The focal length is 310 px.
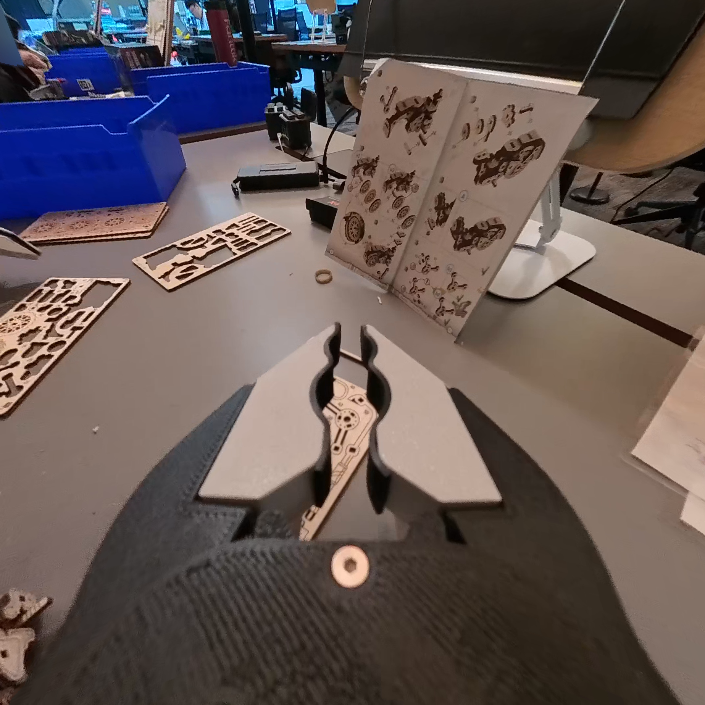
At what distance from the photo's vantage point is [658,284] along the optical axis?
0.993 feet

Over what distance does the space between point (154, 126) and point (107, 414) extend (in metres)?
0.450

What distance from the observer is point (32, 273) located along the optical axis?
34.3 centimetres

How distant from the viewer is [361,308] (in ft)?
0.955

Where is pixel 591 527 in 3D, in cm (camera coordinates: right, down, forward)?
(12.6, 9.3, 16.2)

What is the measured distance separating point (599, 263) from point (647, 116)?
0.198 meters

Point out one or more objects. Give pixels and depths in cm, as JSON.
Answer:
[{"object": "instruction sheet", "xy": [442, 194], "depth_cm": 24.4}, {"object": "bench", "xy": [184, 384], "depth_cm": 23.3}]

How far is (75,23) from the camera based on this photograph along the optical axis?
388.1 centimetres

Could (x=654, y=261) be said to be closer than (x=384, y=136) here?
No

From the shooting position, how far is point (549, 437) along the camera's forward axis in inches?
7.77

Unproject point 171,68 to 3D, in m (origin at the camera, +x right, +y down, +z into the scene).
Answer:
(-0.453, -0.711, 0.775)

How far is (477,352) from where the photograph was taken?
0.249 m

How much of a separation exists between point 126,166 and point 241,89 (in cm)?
50.0

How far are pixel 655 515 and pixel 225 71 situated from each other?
1.007 meters

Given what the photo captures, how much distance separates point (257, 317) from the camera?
285 mm

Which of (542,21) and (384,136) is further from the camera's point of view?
(384,136)

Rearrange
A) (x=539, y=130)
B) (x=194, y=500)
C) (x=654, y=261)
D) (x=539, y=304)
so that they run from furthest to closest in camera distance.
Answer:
(x=654, y=261), (x=539, y=304), (x=539, y=130), (x=194, y=500)

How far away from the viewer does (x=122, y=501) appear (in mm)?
177
